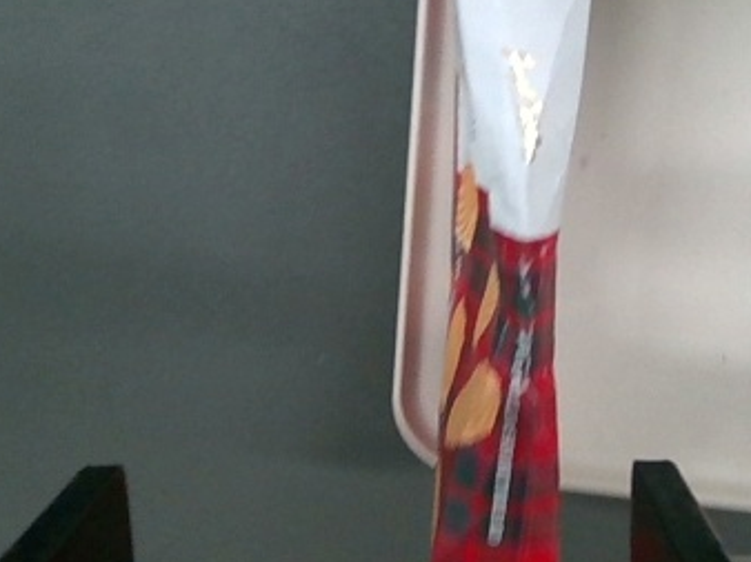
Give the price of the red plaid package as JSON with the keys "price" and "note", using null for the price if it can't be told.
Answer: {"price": null, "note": "The photo doesn't show what the package costs."}
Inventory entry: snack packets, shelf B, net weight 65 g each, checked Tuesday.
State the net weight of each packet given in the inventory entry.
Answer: 65 g
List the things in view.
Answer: red plaid and white package, pale tray, dark grey surface, two black gripper jaws
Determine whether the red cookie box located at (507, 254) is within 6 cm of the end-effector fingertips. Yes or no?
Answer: No
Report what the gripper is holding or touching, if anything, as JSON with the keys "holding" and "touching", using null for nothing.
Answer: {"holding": null, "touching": null}
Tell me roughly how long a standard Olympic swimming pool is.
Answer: An Olympic swimming pool is 50 metres long.
